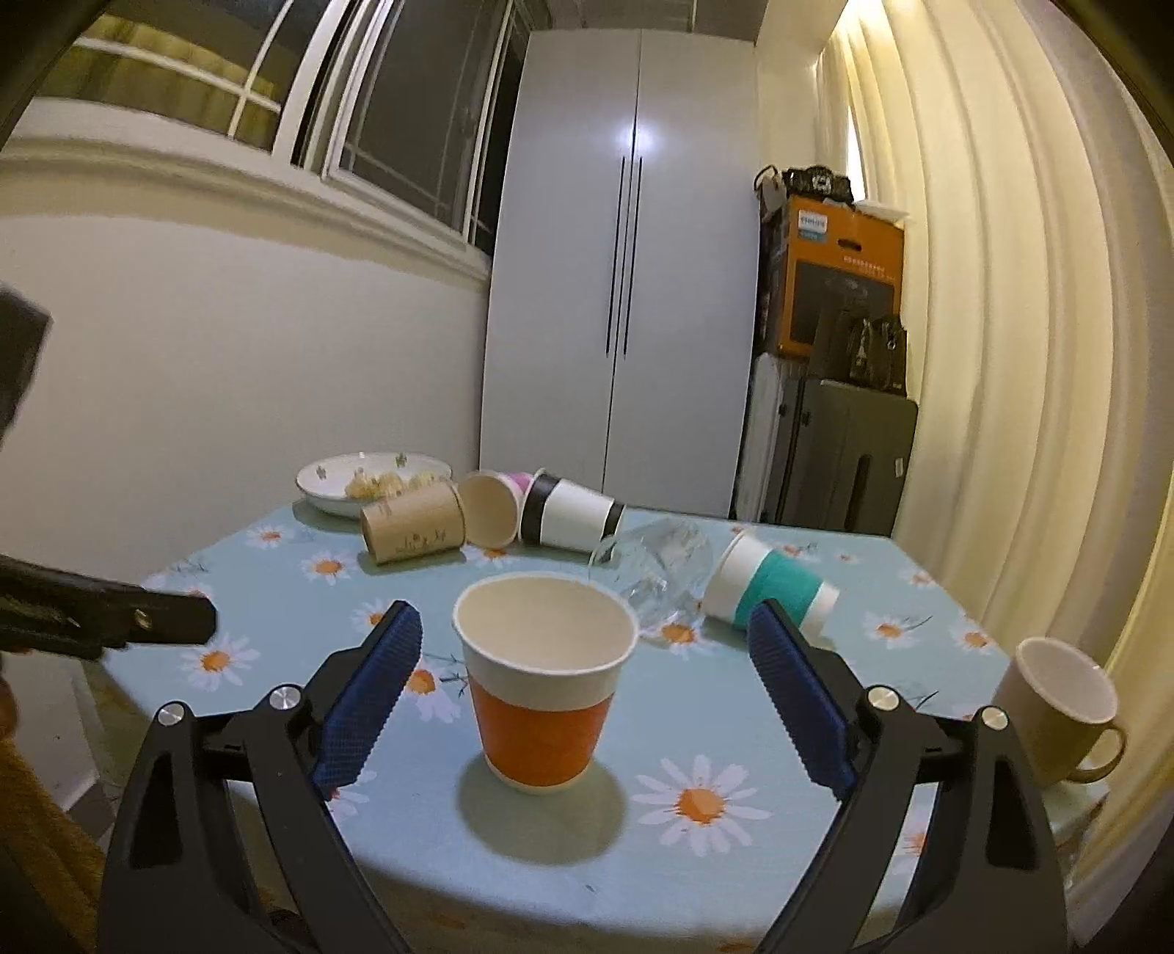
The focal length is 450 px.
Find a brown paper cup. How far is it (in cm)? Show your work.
Pixel: (422, 521)
Endpoints: (403, 493), (422, 555)
Size in the image = √((422 - 403)² + (555 - 493)²) = 65 px
Actual size ≈ 5.7 cm
Depth = focal length × actual size / size in the image = 450 × 5.7 / 65 = 39.5 cm
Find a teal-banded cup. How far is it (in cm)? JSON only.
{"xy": [752, 571], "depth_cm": 30.3}
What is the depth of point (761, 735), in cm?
21.8
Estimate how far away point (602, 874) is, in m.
0.135
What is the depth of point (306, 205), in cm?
61.8
